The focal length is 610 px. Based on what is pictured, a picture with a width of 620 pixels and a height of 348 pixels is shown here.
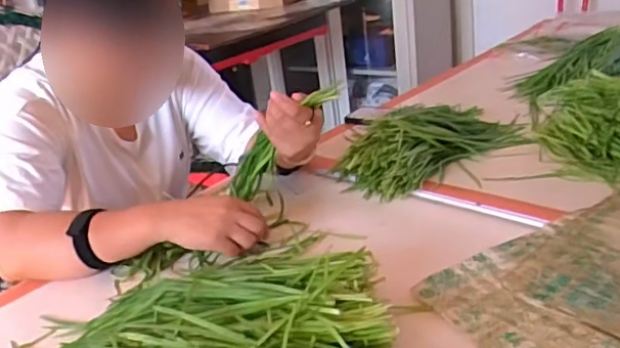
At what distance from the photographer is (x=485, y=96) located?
3.975 feet

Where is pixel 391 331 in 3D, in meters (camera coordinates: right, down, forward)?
(0.072, 0.139, 0.538)

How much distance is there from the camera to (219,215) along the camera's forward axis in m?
0.735

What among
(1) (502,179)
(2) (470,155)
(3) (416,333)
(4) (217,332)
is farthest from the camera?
(2) (470,155)

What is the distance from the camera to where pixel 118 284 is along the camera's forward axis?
29.46 inches

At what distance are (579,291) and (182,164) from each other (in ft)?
2.364

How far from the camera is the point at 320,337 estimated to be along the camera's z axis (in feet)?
1.731

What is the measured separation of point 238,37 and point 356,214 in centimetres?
133.7

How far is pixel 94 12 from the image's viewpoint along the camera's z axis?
897 mm

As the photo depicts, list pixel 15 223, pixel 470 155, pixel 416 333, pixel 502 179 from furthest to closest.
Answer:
pixel 470 155 → pixel 502 179 → pixel 15 223 → pixel 416 333

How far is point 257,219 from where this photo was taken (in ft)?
2.478

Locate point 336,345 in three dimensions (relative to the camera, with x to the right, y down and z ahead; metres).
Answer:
(0.023, 0.148, 0.525)

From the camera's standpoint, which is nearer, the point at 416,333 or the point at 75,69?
the point at 416,333

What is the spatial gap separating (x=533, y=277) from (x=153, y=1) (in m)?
0.629

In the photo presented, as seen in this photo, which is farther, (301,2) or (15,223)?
(301,2)

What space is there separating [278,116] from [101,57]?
32.4 cm

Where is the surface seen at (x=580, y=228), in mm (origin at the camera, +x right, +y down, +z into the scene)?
(311, 63, 697)

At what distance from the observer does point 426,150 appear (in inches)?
35.31

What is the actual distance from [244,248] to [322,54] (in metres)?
2.070

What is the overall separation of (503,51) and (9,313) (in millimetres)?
1173

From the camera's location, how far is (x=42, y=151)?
87.3 centimetres

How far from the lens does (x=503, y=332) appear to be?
0.576 metres

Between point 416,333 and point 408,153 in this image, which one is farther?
point 408,153
